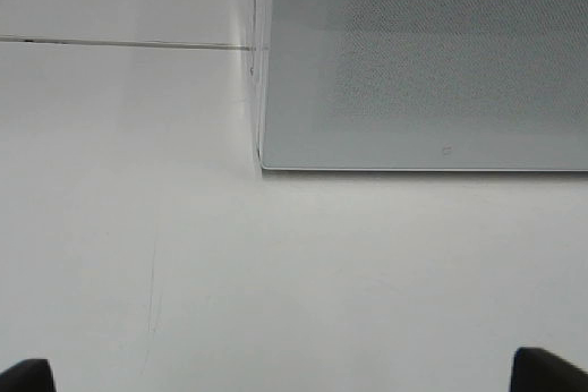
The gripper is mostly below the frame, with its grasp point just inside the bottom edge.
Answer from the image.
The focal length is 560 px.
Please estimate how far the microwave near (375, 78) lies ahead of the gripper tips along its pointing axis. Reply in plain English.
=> 0.386 meters forward.
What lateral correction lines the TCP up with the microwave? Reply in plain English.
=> Close to 0.087 meters to the right.
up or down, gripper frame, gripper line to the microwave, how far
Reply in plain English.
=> Estimate: 0.028 meters up.
